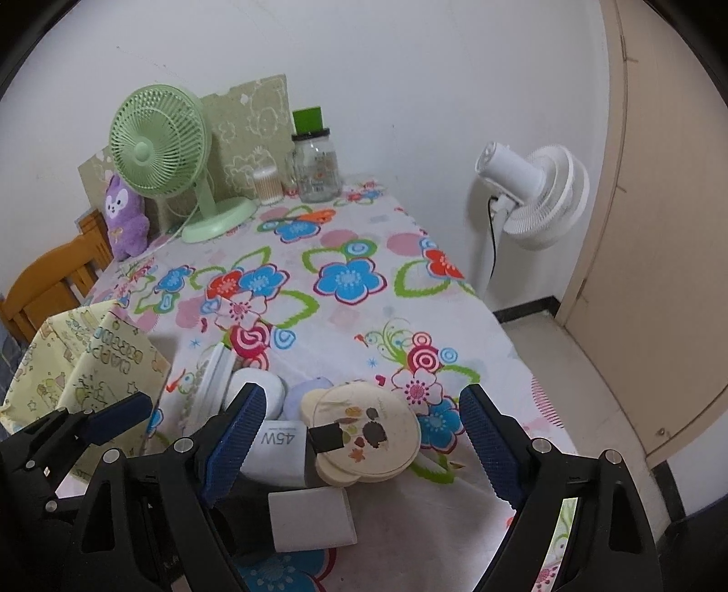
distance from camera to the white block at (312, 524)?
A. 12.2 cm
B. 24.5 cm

A

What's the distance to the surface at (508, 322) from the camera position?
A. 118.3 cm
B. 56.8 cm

A

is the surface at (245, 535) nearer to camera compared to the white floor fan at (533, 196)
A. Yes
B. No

A

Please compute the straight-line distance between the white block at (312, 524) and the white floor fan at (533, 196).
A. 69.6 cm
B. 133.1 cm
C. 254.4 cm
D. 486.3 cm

A

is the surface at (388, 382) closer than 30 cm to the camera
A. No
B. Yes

B

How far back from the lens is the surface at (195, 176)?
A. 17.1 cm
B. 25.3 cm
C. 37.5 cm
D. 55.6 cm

C

